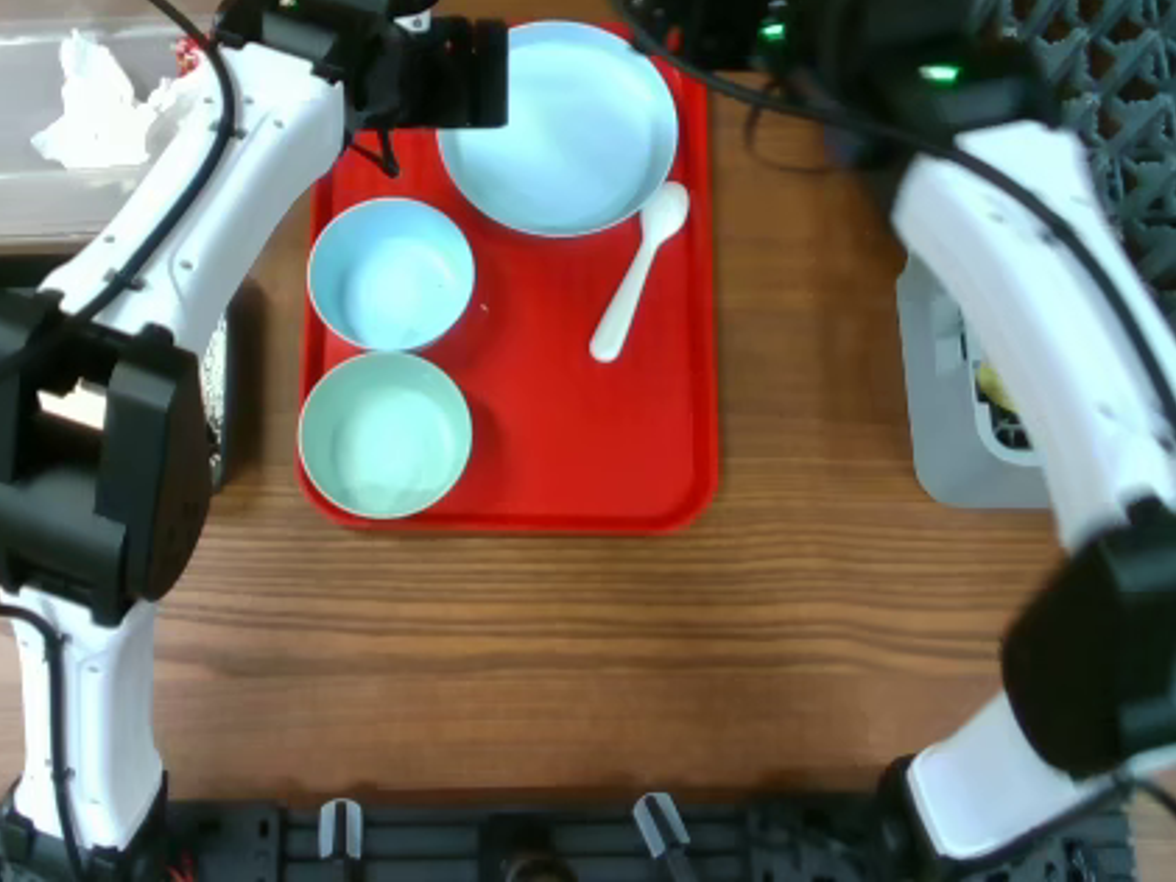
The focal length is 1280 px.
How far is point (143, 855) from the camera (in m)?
0.692
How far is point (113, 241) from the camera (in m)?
0.522
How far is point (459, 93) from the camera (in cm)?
78.3
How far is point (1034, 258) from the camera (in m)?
0.492
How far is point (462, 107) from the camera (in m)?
0.784
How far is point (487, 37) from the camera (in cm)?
80.0
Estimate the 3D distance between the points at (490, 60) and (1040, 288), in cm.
40.6
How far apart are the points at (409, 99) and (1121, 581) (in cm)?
48.0
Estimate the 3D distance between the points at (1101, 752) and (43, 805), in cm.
49.5
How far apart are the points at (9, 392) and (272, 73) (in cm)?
19.6
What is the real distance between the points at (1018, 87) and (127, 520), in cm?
41.0
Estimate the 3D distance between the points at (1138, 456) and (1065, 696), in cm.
9.4
